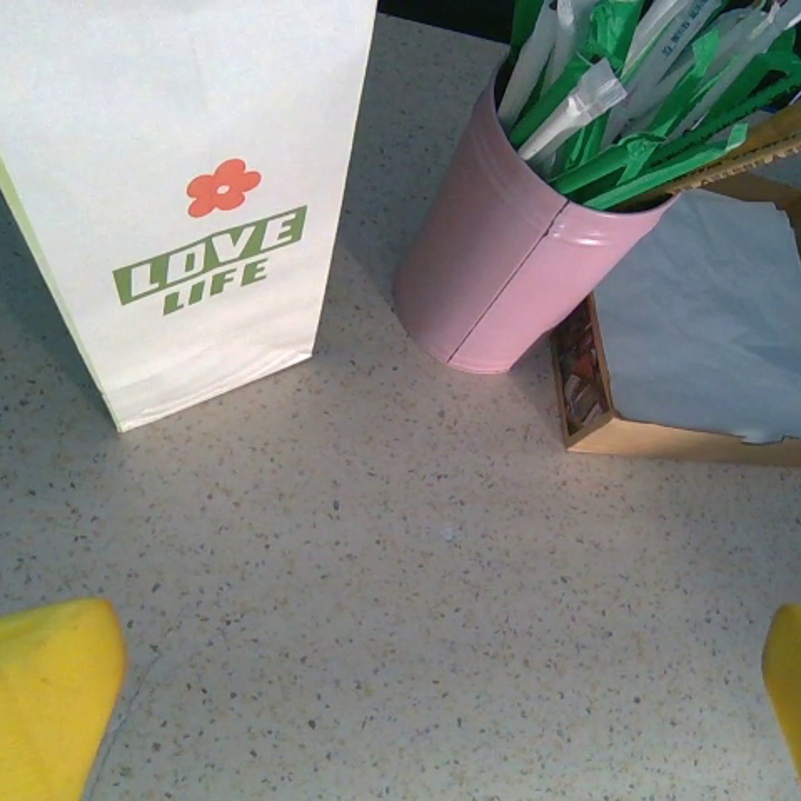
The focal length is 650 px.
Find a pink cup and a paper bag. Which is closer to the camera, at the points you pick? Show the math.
Pink cup: at (508, 257), depth ≈ 30.9 cm
Paper bag: at (162, 141), depth ≈ 17.9 cm
Compare the depths: 17.9 < 30.9
Answer: paper bag
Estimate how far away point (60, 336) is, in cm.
33.7
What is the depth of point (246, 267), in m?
0.259
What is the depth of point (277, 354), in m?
0.344
